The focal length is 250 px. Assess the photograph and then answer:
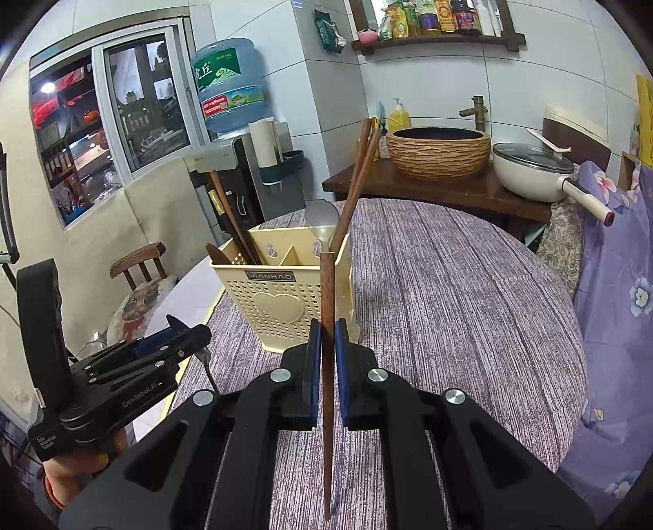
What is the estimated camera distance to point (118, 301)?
72.3cm

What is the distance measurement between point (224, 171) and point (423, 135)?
2.590 ft

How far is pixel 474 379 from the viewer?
0.762ft

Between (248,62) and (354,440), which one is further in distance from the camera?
(248,62)

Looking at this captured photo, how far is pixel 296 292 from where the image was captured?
0.769 ft

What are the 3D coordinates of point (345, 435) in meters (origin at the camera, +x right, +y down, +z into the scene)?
(0.019, 0.180, 0.218)

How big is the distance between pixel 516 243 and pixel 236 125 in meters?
0.957

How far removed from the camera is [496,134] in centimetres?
77.3

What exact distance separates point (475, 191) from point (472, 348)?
541 mm

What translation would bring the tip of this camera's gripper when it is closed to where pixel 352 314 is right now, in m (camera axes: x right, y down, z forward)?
(0.027, 0.023, 0.158)

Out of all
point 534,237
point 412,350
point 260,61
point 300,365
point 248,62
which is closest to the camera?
point 300,365

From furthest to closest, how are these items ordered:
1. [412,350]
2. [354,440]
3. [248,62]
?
[248,62], [412,350], [354,440]

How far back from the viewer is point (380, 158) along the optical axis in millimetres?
1034

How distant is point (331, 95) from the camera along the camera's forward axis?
83.2cm

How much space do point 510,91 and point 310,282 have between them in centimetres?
110.5

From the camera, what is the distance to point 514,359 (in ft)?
0.764

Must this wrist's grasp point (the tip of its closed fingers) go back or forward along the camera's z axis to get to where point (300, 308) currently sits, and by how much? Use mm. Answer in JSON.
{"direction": "forward", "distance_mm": 118}

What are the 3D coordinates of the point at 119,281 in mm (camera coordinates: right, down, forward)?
(-806, 73, 724)

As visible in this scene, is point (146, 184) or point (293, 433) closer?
point (293, 433)

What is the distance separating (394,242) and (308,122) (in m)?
0.644

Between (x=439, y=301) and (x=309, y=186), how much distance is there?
0.826m

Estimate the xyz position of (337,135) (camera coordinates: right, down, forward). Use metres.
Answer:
(0.042, -0.515, 0.921)

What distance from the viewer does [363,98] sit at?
995mm

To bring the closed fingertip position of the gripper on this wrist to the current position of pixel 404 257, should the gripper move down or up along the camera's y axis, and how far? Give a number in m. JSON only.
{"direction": "up", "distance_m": 0.046}

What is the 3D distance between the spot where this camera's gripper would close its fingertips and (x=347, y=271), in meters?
0.127

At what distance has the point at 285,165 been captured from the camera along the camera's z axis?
82.4 cm

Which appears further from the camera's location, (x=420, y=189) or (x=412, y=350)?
(x=420, y=189)
